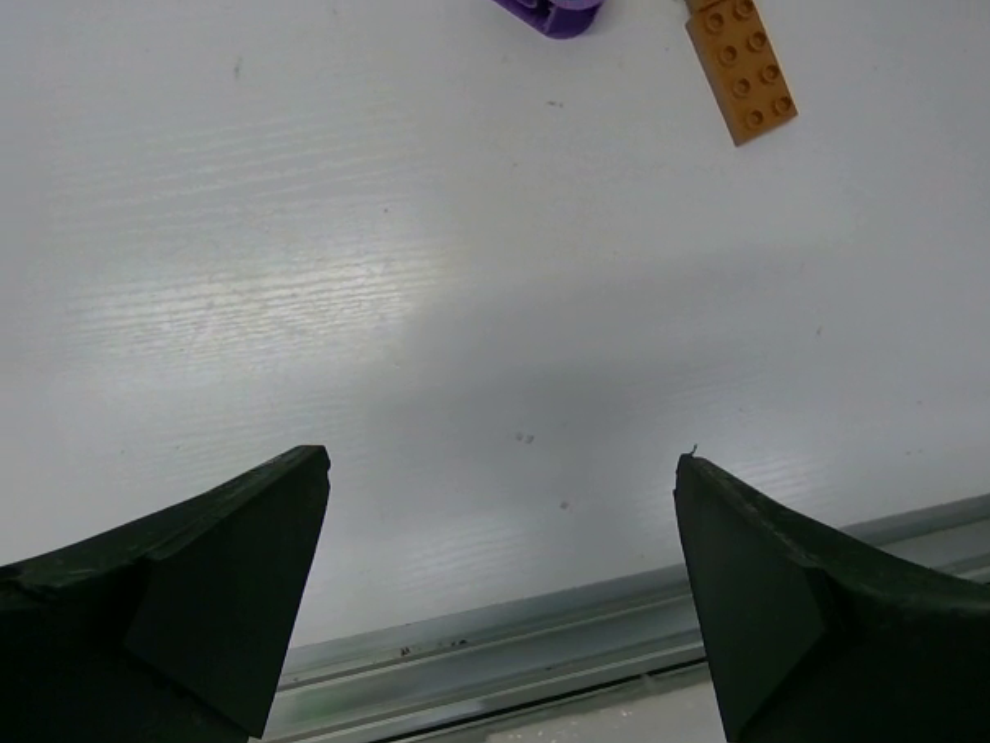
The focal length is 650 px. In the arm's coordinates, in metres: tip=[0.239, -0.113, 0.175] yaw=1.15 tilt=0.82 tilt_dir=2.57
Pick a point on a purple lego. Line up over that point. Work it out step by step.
Purple lego: pixel (558, 27)
Spot straight below the gripper: (458, 401)
Error right in the image ≈ 0.045 m
Error up in the image ≈ 0.172 m
Image right, in the arm's axes = (cos(yaw), sin(yaw)) = (cos(1.15), sin(1.15)) = (0.408, 0.913)
Image up, in the arm's axes = (-sin(yaw), cos(yaw)) = (-0.913, 0.408)
Move = error right * image right + error up * image up = 0.045 * (0.408, 0.913) + 0.172 * (-0.913, 0.408) = (-0.139, 0.111) m
Target = tip + move = (0.239, -0.113) + (-0.139, 0.111) = (0.100, -0.002) m
Distance to move = sqrt((-0.139)^2 + 0.111^2) = 0.178 m
Lined up before moving (within 0.02 m)? 0.178 >= 0.02, so no
